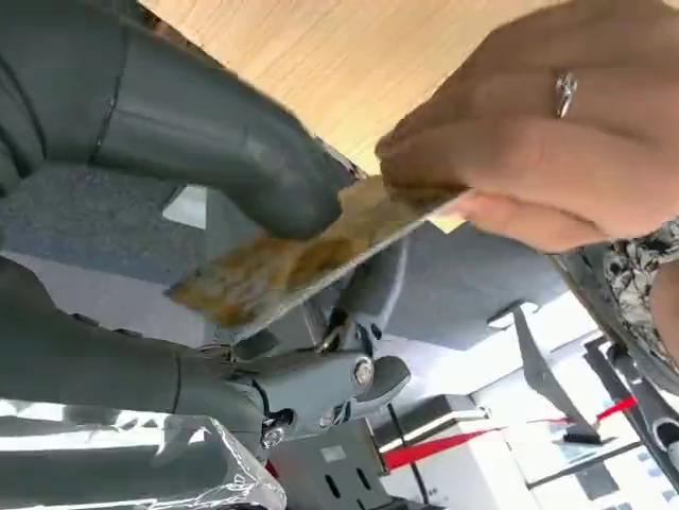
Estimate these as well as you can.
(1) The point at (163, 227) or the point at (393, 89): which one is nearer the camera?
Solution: Closer: the point at (393, 89)
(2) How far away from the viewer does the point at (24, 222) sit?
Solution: Somewhere near 1.27 metres.
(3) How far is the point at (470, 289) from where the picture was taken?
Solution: Maybe 3.06 metres.
